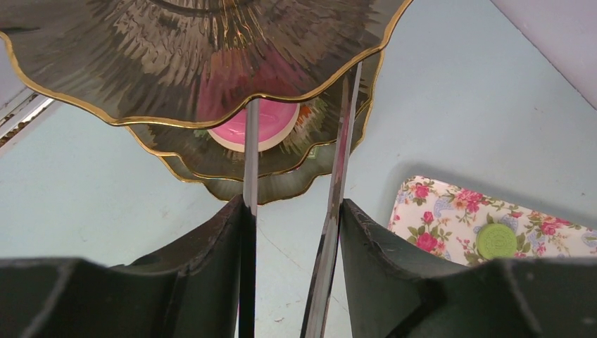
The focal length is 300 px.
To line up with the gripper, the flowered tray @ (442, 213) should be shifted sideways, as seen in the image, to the left.
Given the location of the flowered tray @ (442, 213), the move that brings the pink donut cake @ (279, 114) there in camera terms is 7 inches right, 3 inches down and 6 inches forward.
